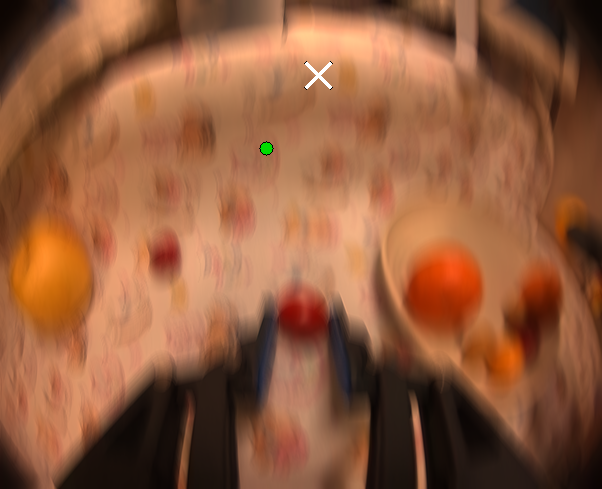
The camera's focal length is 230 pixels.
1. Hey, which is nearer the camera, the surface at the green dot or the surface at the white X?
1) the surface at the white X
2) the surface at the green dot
1)
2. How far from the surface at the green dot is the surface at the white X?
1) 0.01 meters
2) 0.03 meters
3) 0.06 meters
3)
